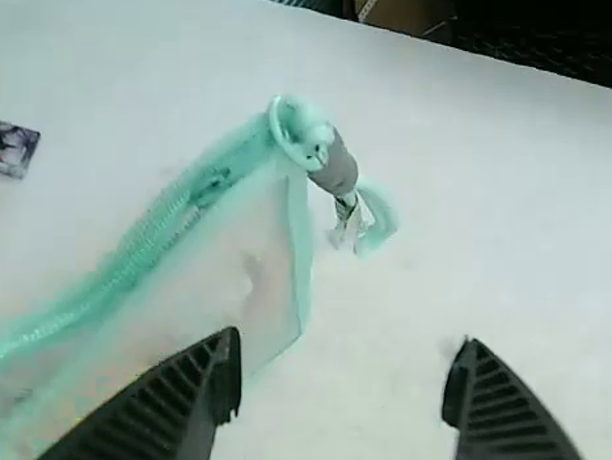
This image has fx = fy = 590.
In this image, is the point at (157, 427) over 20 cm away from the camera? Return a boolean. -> false
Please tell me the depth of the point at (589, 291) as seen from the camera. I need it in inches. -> 14.8 in
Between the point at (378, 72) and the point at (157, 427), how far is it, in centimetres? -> 44.9 cm
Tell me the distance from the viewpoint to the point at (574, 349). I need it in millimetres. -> 356 mm
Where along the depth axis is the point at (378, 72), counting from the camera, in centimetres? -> 50.7 cm
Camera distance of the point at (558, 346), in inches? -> 14.1 in
